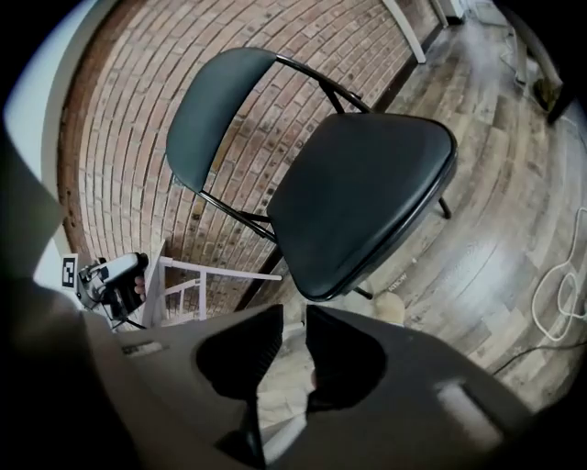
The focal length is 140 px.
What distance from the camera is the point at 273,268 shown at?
106.1 centimetres

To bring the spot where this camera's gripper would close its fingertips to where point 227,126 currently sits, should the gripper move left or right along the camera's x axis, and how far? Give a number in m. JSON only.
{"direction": "left", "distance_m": 0.176}

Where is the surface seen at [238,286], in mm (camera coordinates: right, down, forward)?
(-464, 407, 1028)

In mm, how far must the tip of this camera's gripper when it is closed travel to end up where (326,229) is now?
167

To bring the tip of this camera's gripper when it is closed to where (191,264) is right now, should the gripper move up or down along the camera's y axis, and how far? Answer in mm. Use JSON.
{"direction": "down", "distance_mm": 92}

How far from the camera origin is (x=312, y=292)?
23.5cm

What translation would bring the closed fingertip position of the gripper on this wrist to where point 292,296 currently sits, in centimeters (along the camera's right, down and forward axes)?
(-2.1, 32.8, 72.2)

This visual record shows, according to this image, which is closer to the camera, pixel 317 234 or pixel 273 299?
pixel 317 234

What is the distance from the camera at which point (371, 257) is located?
0.600 feet

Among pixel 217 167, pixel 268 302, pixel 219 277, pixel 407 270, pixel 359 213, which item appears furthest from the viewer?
pixel 268 302

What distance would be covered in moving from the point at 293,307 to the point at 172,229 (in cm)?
79.2

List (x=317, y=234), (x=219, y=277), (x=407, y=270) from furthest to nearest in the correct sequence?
(x=219, y=277) → (x=407, y=270) → (x=317, y=234)

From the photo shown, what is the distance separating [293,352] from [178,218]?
982mm

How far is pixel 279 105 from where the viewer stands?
17.79 inches

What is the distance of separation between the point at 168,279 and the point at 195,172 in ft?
2.655

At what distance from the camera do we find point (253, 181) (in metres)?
0.621

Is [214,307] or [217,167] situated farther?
[214,307]

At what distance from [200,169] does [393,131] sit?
455 mm

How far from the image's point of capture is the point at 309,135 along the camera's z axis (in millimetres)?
586

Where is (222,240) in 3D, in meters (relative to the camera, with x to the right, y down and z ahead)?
(-0.418, 0.030, 0.737)

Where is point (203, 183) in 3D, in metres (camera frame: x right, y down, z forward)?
(-0.264, -0.148, 0.340)

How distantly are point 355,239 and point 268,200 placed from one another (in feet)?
1.965

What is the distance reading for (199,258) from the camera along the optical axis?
73.2 centimetres

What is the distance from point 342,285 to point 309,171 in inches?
10.92

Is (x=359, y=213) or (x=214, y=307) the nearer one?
(x=359, y=213)

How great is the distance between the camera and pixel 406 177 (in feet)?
0.519

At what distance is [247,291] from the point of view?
3.657 feet
